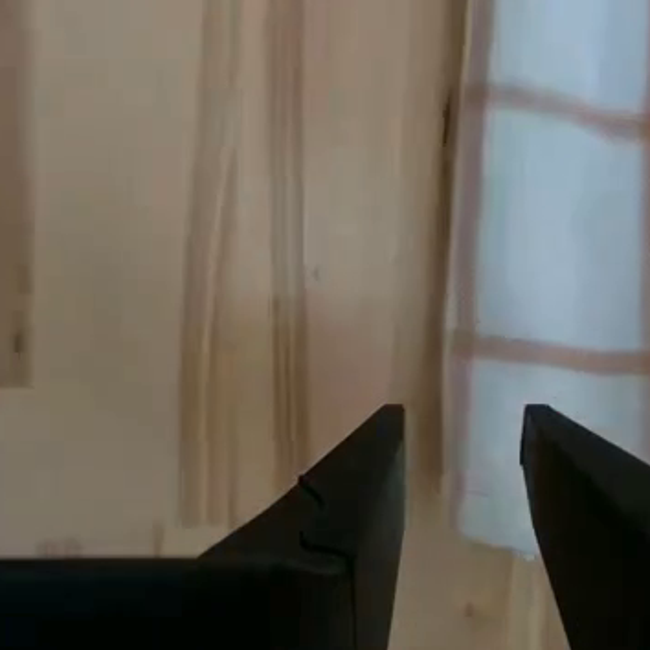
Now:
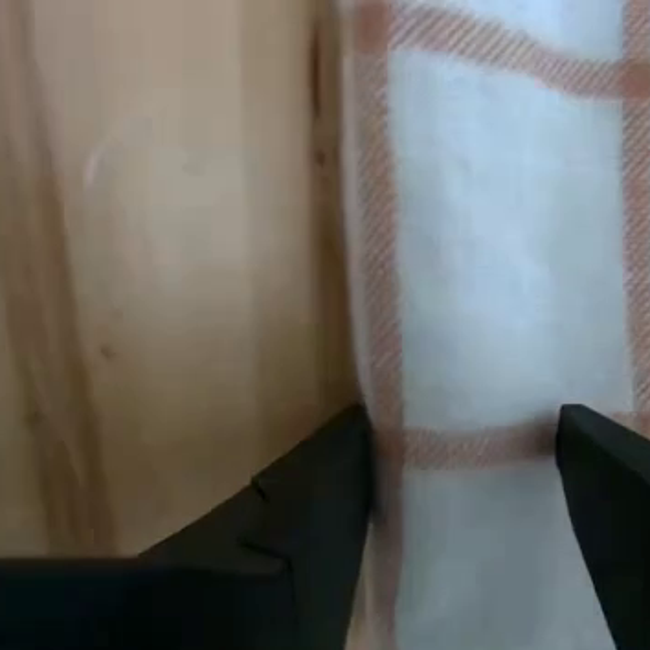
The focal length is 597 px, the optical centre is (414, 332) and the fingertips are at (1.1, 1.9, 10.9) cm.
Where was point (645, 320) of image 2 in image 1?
out of view
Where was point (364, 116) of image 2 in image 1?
[468, 150]
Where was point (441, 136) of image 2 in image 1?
[512, 165]
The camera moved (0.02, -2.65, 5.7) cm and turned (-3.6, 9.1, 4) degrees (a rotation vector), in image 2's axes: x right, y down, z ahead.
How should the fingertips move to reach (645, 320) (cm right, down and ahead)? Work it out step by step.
Same point in image 1: out of view, so can't triangulate
Depth by eye ≈ 11.7 cm
Right of the camera = (x - centre x) × depth / focal length = (645 - 414) × 11.7 / 597 = 4.5 cm
Down from the camera = (y - centre y) × depth / focal length = (320 - 332) × 11.7 / 597 = -0.2 cm
Offset = (right, down, depth) - fingertips = (4.5, -0.2, 11.7) - (1.1, 1.9, 10.9) = (3.4, -2.1, 0.8) cm
Between the fingers? maybe
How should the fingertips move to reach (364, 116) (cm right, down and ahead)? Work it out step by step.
Same point in image 1: (468, 150)
Lens distortion: small
Corrected for the turn = (468, 150) rotated by (3.6, -9.1, -4) degrees = (359, 108)
Disparity in y = 108 - 116 = -8 px, too small to triangulate
Depth by eye ≈ 9.3 cm
Right of the camera = (x - centre x) × depth / focal length = (364 - 414) × 9.3 / 597 = -0.8 cm
Down from the camera = (y - centre y) × depth / focal length = (116 - 332) × 9.3 / 597 = -3.4 cm
Offset = (right, down, depth) - fingertips = (-0.8, -3.4, 9.3) - (1.1, 1.9, 10.9) = (-1.9, -5.3, -1.6) cm
Between the fingers? no
